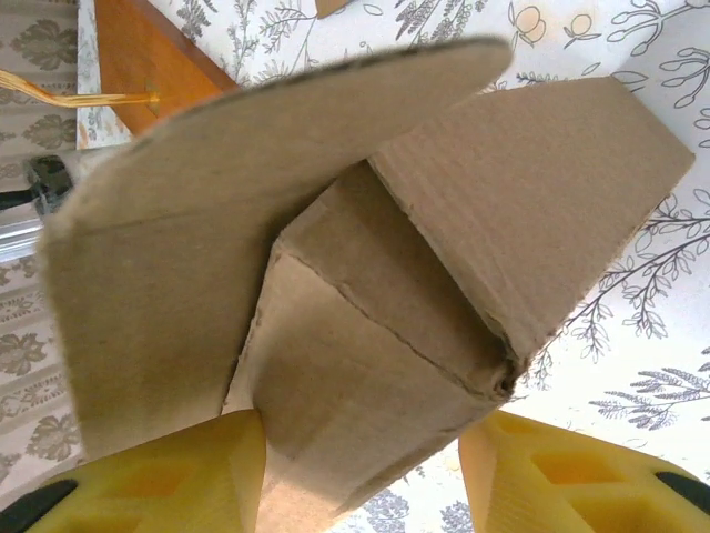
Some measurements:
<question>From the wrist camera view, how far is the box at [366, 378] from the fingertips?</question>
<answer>3.0 cm</answer>
